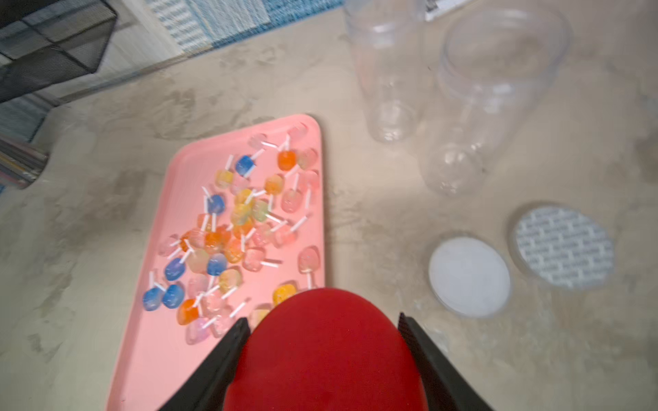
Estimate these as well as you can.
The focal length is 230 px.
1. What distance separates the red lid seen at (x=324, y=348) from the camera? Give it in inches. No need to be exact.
3 in
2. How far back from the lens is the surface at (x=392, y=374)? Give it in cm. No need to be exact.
7 cm
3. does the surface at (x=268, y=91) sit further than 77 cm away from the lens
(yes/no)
no
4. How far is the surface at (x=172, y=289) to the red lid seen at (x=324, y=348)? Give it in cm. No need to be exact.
25 cm
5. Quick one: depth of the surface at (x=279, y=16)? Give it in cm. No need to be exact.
42 cm
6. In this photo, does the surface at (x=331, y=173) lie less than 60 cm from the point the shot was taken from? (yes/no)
yes
